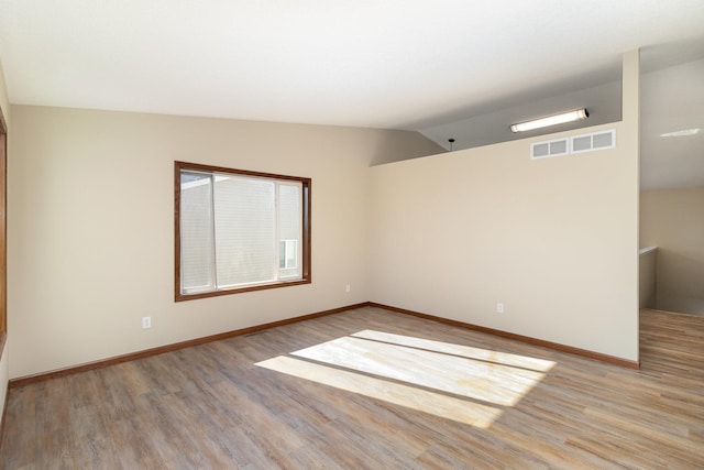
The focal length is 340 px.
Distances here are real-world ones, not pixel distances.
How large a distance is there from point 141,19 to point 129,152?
1.86 m

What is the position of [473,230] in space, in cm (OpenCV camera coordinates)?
(161, -6, 446)

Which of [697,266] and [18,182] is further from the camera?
[697,266]

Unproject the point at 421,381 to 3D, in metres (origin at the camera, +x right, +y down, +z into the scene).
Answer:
(0.62, 1.30, 2.98)

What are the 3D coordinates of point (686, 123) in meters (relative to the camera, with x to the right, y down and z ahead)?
(4.20, -1.39, 4.22)

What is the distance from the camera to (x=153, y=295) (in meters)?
3.56

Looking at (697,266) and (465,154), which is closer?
(465,154)

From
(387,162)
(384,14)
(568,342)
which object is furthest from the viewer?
(387,162)

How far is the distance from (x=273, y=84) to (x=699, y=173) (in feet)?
23.6

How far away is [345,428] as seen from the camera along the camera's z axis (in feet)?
7.49

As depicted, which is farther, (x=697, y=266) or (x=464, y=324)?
(x=697, y=266)

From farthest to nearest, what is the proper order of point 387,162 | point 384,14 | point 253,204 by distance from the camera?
point 387,162
point 253,204
point 384,14

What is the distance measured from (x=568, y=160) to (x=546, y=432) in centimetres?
273

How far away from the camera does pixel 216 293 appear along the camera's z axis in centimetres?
403

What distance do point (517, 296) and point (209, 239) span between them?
377cm

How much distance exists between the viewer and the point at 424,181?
5.01 meters

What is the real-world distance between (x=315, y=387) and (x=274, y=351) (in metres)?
0.98

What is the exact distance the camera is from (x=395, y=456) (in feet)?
6.58

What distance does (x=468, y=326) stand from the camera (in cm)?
452

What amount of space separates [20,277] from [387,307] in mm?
4428

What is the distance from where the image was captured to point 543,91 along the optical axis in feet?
12.9

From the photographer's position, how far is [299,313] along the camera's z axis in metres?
4.88

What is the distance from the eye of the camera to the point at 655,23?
8.45 ft
